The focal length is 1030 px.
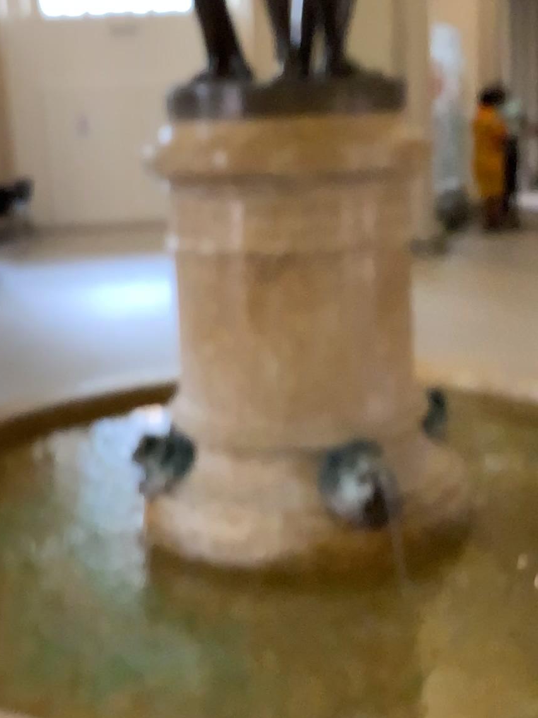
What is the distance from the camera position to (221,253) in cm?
175

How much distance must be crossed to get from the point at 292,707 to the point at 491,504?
2.20 feet

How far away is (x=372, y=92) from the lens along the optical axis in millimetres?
1736

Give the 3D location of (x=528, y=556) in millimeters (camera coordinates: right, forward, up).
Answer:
(457, 1866, -346)

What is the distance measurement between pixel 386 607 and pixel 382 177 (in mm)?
722

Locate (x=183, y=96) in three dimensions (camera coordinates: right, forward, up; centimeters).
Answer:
(-15, 178, 46)

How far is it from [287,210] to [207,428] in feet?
1.38

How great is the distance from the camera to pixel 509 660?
5.28ft

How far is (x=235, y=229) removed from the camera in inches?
68.0

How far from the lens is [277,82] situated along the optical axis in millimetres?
1750

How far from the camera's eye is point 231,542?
1.77 meters

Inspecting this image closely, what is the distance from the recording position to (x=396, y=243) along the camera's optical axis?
5.94 feet

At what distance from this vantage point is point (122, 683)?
5.34ft

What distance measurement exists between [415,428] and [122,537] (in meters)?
0.61

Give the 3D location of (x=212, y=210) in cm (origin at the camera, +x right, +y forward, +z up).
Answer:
(-10, 174, 25)

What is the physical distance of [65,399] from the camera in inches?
108
